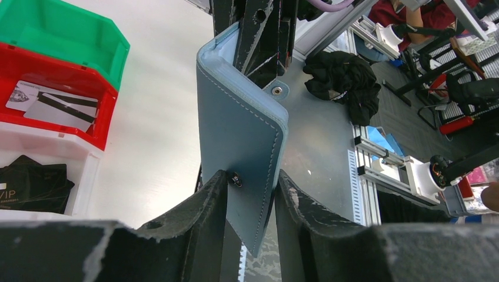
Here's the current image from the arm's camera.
**Question:** In a straight line, is the red bin at [36, 61] within 20 cm of where the gripper's fingertips are? Reply YES or NO.
**Answer:** NO.

**Question:** Across the image, toward the holder at [238, 130], which way does the white bin at [44, 141] need to go? Left or right?
**Answer:** right

**Question:** From the camera's point of view, does the white bin at [44, 141] need to move closer or farther to get to the holder at [238, 130]?
**Answer:** closer

**Question:** in the picture, is the white bin at [44, 141] down or up relative to the red bin at [36, 61]?
**Answer:** down

